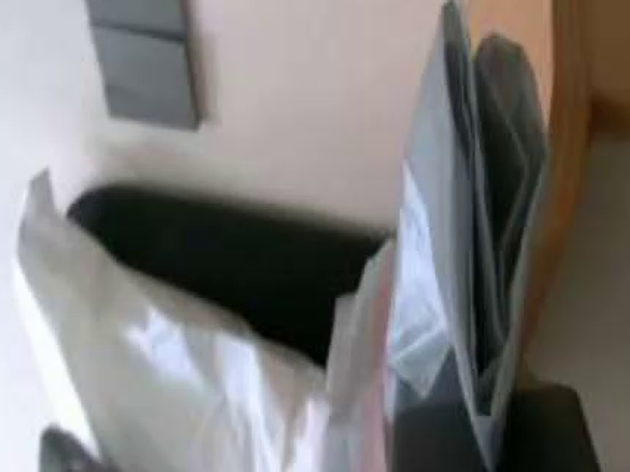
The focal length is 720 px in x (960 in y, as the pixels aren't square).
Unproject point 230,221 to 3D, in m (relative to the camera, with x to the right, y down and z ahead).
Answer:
(-0.083, -0.011, 0.774)

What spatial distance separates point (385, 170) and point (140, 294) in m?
0.271

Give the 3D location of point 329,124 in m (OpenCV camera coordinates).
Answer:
(0.017, -0.079, 0.686)

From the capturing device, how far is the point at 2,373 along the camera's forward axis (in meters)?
1.126

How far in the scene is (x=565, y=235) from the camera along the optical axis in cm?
20.5

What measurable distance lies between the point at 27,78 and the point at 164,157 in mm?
133

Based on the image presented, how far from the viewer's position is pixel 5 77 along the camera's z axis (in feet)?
2.427

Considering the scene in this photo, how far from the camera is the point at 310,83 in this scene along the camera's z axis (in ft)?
2.166

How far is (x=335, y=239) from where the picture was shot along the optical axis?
76.7cm

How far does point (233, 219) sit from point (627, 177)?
1.948ft

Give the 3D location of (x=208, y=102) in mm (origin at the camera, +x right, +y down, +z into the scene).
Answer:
(-95, -94, 702)

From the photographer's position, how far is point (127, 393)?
74.5 cm

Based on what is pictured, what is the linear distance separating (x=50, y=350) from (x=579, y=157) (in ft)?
2.143

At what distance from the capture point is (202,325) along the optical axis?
723 millimetres

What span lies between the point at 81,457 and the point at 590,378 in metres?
0.566

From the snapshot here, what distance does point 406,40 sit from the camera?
60.6cm

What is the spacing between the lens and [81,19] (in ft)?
2.212

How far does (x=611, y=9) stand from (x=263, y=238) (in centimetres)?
57.6
